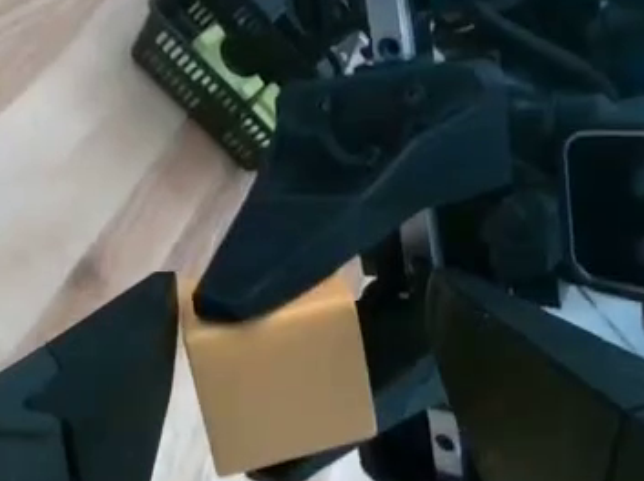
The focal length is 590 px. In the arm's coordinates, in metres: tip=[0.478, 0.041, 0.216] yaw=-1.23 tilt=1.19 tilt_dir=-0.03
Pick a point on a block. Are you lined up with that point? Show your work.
Block: at (278, 365)
Spot straight below the gripper: (306, 295)
Error right in the picture ~ -0.002 m
Error up in the picture ~ -0.013 m
Picture right, in the arm's axes = (cos(yaw), sin(yaw)) = (cos(-1.23), sin(-1.23)) = (0.334, -0.942)
Picture up, in the arm's axes = (-sin(yaw), cos(yaw)) = (0.942, 0.334)
Move = error right * picture right + error up * picture up = -0.002 * (0.334, -0.942) + (-0.013) * (0.942, 0.334) = (-0.013, -0.002) m
New position = tip + move = (0.478, 0.041) + (-0.013, -0.002) = (0.465, 0.039) m
Distance to move = sqrt((-0.013)**2 + (-0.002)**2) = 0.013 m
Lined up (within 0.02 m)? 0.013 < 0.02, so yes
